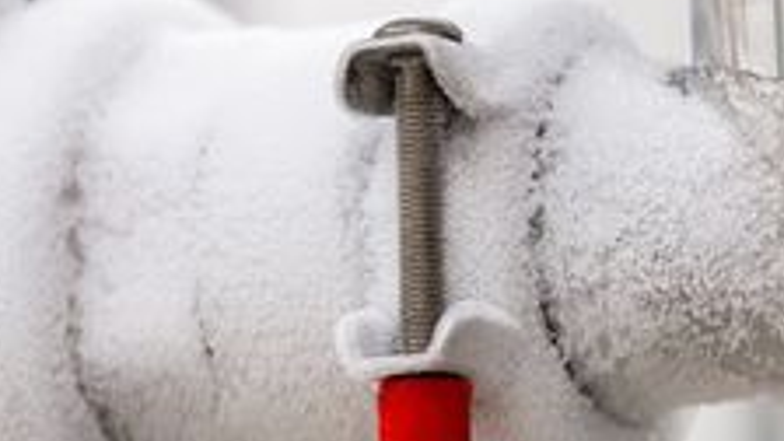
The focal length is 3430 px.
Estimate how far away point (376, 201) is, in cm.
43.6
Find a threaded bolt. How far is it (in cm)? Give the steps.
Position in the image: (418, 183)
Edges: (418, 22), (421, 351)
Apparent size = √((421 − 418)² + (351 − 22)²) = 329 px
Physical size ≈ 4.1 cm
Distance = focal length × physical size ÷ apparent size = 3430 × 4.1 ÷ 329 = 42.7 cm
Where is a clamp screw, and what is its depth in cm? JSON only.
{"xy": [421, 400], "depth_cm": 42.3}
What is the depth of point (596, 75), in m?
0.450
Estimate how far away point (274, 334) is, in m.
0.443
